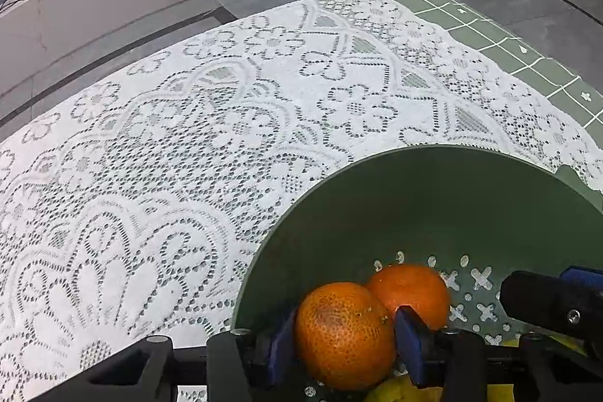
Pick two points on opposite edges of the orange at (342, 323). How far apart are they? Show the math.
Real size ~ 4.2 cm
Endpoints: (339, 282), (349, 390)
Apparent size = sqrt((349 - 339)**2 + (390 - 282)**2) = 108 px
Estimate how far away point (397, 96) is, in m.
0.33
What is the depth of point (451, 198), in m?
0.20
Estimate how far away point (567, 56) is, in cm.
121.2
